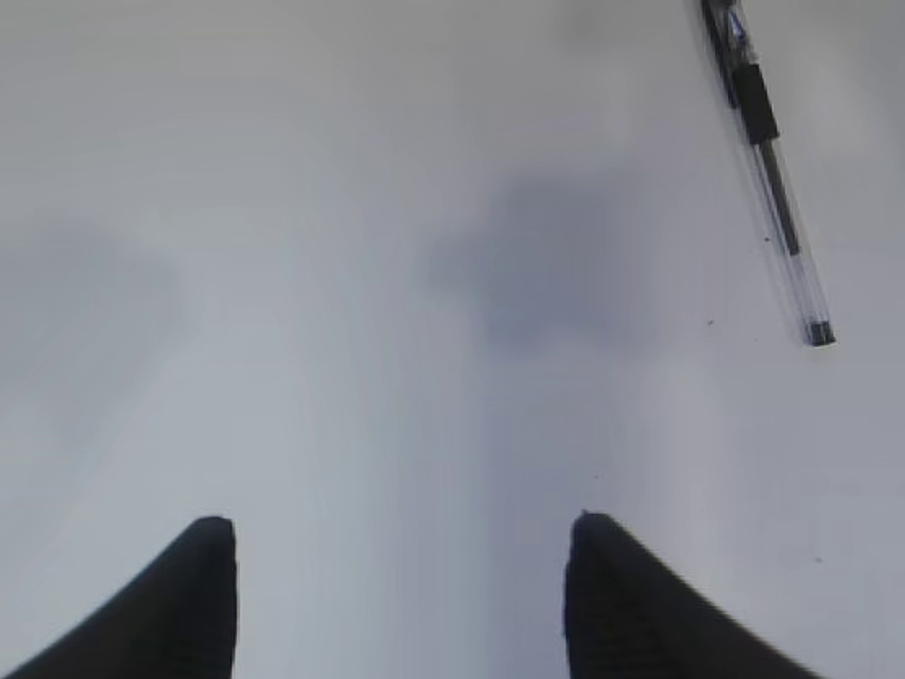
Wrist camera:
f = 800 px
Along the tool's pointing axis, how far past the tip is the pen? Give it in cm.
23.4 cm

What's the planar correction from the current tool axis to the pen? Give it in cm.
13.2 cm right, 6.9 cm up

